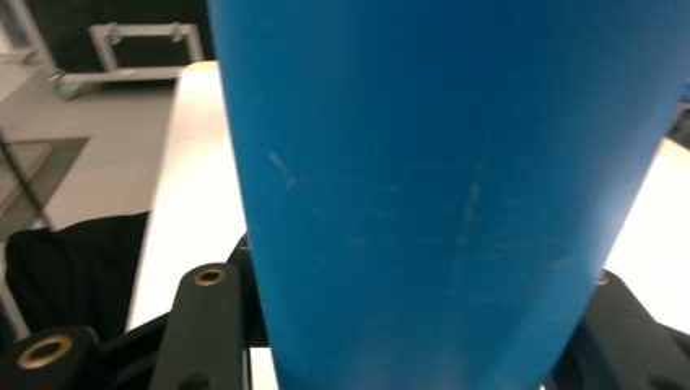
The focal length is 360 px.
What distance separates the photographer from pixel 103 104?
1913 mm

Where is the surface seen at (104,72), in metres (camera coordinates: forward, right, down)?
(2.011, -1.372, -0.702)

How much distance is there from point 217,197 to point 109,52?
2.176 m

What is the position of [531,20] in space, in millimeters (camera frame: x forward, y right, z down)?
(32, 17, -16)

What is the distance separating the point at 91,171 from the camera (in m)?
1.447

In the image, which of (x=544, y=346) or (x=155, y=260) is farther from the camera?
(x=155, y=260)

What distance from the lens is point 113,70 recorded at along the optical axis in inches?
78.67

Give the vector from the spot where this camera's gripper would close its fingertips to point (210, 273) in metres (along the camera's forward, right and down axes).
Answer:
(-0.033, -0.039, 0.011)

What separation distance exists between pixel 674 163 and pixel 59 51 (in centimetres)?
254.0

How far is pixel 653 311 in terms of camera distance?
231 mm

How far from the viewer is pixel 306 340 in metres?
0.060

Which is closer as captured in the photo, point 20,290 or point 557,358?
point 557,358

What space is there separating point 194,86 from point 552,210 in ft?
1.604

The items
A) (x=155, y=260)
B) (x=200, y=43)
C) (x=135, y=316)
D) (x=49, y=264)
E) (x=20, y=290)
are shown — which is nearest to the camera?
(x=135, y=316)

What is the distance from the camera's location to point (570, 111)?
0.118 feet

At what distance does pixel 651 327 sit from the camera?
2.46 inches

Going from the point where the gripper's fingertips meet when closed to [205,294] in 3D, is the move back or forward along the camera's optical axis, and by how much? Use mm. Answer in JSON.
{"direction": "back", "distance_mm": 41}

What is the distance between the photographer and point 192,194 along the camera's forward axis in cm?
29.6

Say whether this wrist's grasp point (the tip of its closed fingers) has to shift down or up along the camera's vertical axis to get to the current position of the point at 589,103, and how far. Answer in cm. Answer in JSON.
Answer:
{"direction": "up", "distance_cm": 1.6}

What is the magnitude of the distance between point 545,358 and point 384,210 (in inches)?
1.82

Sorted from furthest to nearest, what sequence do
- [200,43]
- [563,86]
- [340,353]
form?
[200,43]
[340,353]
[563,86]

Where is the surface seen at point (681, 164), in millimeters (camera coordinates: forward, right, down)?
(370, 354, -31)

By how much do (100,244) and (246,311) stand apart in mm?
376

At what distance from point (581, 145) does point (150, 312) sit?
0.779 ft

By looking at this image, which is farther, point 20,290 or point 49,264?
point 49,264

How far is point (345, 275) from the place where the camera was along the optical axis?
0.163ft

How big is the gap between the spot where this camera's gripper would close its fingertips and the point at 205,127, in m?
0.320
